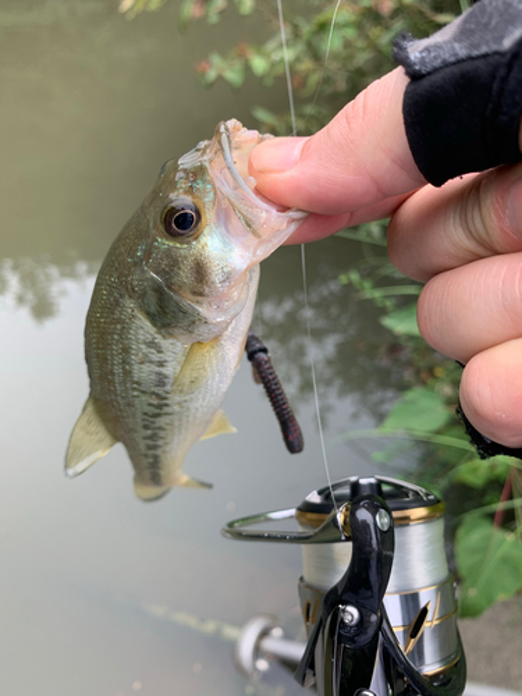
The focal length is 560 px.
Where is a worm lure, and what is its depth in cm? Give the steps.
Location: (274, 393)
Edges: (249, 331), (299, 451)
Apparent span = sqrt((299 - 249)**2 + (451 - 331)**2) = 130 px
Actual span ~ 4.3 cm
Depth = focal length * actual span / apparent span = 560 * 4.3 / 130 = 18.5 cm
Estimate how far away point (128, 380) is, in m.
0.184
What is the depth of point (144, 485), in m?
0.224
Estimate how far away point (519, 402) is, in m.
0.138
